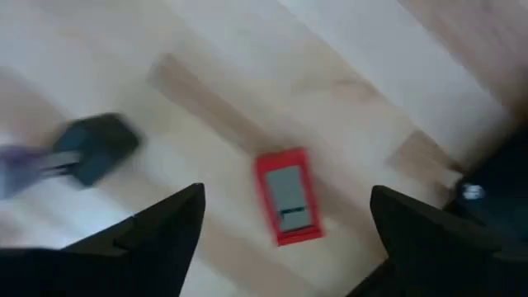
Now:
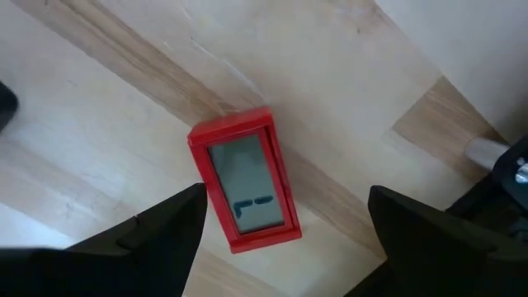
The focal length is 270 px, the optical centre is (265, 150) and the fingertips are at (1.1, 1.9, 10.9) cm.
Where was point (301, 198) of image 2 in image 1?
[325, 210]
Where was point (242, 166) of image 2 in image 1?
[285, 186]
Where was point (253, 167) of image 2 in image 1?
[293, 186]
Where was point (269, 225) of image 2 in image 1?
[301, 227]
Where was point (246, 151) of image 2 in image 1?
[288, 176]
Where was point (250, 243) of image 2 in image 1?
[289, 239]
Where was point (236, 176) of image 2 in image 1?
[282, 192]
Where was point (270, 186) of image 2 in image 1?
[304, 200]
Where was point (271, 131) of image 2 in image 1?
[306, 164]
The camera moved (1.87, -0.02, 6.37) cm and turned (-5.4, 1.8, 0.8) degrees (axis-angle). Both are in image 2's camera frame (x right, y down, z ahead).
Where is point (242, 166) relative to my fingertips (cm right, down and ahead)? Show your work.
In image 1: (285, 186)
Lens distortion: small
Without the rotation = (285, 186) rotated by (5.4, -1.8, -0.8) degrees = (277, 160)
Parallax in x = 277 − 242 = 35 px
Pixels from centre = 277 − 265 = 12 px
Depth = (focal length × move right − pixels from centre × move ahead) ÷ parallax = (270 × 1.87 − 12 × 6.37) ÷ 35 = (504.9 − 76.44) ÷ 35 = 428.46 ÷ 35 = 12.2 cm
Right of the camera = (x − centre x) × depth ÷ focal length = (242 − 265) × 12.2 ÷ 270 = -1.0 cm
Down from the camera = (y − centre y) × depth ÷ focal length = (166 − 150) × 12.2 ÷ 270 = 0.7 cm
Offset = (right, down, depth) − fingertips = (-1.0, 0.7, 12.2) − (1.1, 1.9, 10.9) = (-2.1, -1.2, 1.3) cm
If I closed now, would that point be between the fingertips? no
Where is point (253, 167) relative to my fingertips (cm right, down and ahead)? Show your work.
In image 1: (293, 186)
Lens distortion: small
Without the rotation = (293, 186) rotated by (5.4, -1.8, -0.8) degrees = (285, 160)
Parallax in x = 285 − 253 = 32 px
Pixels from centre = 285 − 265 = 20 px
Depth = (focal length × move right − pixels from centre × move ahead) ÷ parallax = (270 × 1.87 − 20 × 6.37) ÷ 32 = (504.9 − 127.4) ÷ 32 = 377.5 ÷ 32 = 11.8 cm
Right of the camera = (x − centre x) × depth ÷ focal length = (253 − 265) × 11.8 ÷ 270 = -0.5 cm
Down from the camera = (y − centre y) × depth ÷ focal length = (167 − 150) × 11.8 ÷ 270 = 0.7 cm
Offset = (right, down, depth) − fingertips = (-0.5, 0.7, 11.8) − (1.1, 1.9, 10.9) = (-1.6, -1.2, 0.9) cm
If I closed now, would that point be between the fingertips? maybe
